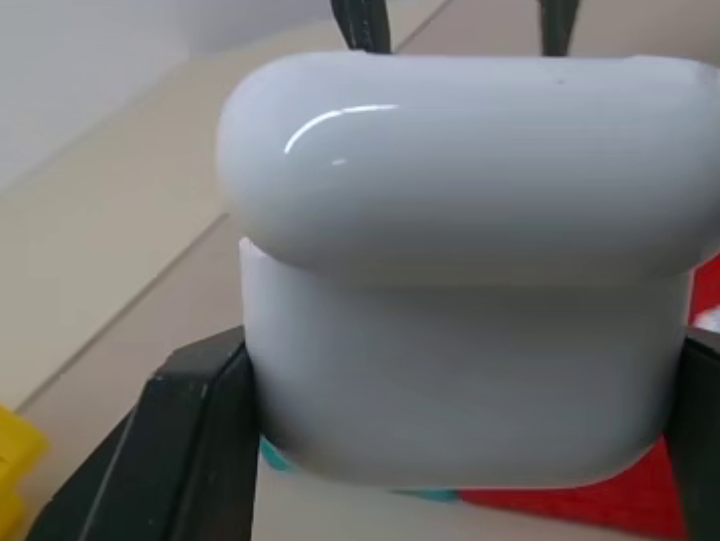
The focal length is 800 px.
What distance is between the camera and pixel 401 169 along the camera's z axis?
2.68 inches

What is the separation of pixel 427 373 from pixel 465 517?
4.99 inches

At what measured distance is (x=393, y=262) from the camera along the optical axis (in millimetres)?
72

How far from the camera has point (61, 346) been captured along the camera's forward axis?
1.305ft

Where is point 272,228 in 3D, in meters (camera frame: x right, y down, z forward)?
(-0.008, -0.004, 0.071)

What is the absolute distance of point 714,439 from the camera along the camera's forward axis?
80 millimetres

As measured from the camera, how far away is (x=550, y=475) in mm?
89

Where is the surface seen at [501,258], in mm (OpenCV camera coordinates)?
(13, -1, 71)

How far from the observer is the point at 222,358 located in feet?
0.282

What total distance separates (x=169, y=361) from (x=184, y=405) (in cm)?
1.2

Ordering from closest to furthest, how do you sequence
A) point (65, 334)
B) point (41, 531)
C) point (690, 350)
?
point (41, 531) → point (690, 350) → point (65, 334)

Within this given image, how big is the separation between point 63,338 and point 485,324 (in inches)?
14.33

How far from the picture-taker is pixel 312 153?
2.69 inches

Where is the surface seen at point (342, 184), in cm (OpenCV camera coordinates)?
(-0.1, -0.7, 6.8)

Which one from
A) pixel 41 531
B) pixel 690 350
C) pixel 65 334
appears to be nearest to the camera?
pixel 41 531

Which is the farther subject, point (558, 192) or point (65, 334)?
point (65, 334)

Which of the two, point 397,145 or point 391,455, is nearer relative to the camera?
point 397,145

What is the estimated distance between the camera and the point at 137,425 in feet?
0.237

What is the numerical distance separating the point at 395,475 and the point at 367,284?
2.7 cm

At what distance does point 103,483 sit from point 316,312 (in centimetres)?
2.8

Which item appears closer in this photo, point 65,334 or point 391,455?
point 391,455

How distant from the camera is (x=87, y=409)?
0.333 m
